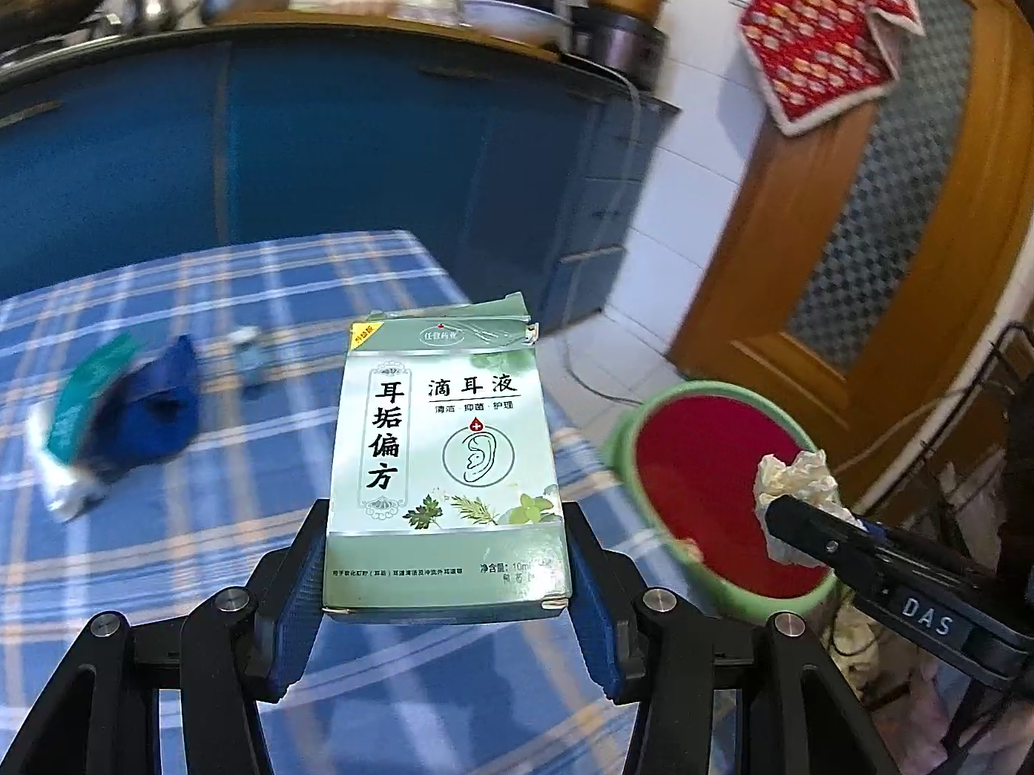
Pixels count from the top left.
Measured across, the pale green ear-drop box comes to 55 mm.
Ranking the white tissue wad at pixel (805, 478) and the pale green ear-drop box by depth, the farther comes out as the white tissue wad.
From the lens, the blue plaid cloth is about 154 mm away.
